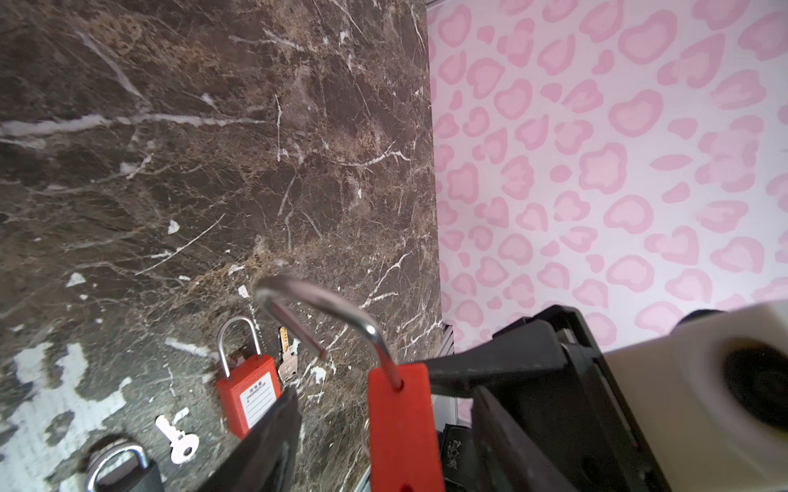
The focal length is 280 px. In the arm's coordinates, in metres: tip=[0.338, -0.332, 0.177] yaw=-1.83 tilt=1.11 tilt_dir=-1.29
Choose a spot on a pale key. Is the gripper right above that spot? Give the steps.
Pale key: pixel (179, 439)
Where the gripper would land: (380, 405)
Error right in the image ≈ 0.015 m (measured in the arm's xy plane; from this camera angle, the point appears left of the landing spot)
Error up in the image ≈ -0.071 m
Image right, in the arm's axes = (cos(yaw), sin(yaw)) = (cos(-1.83), sin(-1.83)) = (-0.256, -0.967)
Image up, in the arm's axes = (-sin(yaw), cos(yaw)) = (0.967, -0.256)
Move = error right · image right + error up · image up = 0.015 · (-0.256, -0.967) + (-0.071) · (0.967, -0.256) = (-0.072, 0.004) m
Goal = tip + move = (0.338, -0.332) + (-0.072, 0.004) = (0.266, -0.328) m
Length of the move = √((-0.072)² + 0.004²) = 0.072 m
Lined up (within 0.02 m)? 0.072 ≥ 0.02, so no
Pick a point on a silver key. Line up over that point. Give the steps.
Silver key: pixel (287, 362)
Where the gripper would land: (380, 405)
Error right in the image ≈ 0.107 m (measured in the arm's xy plane; from this camera angle, the point appears left of the landing spot)
Error up in the image ≈ -0.051 m (measured in the arm's xy plane; from this camera angle, the point appears above the landing spot)
Image right, in the arm's axes = (cos(yaw), sin(yaw)) = (cos(-1.83), sin(-1.83)) = (-0.256, -0.967)
Image up, in the arm's axes = (-sin(yaw), cos(yaw)) = (0.967, -0.256)
Move = error right · image right + error up · image up = 0.107 · (-0.256, -0.967) + (-0.051) · (0.967, -0.256) = (-0.077, -0.090) m
Goal = tip + move = (0.338, -0.332) + (-0.077, -0.090) = (0.261, -0.422) m
Length of the move = √((-0.077)² + (-0.090)²) = 0.118 m
Lined up to begin with (within 0.02 m)? 0.118 ≥ 0.02, so no
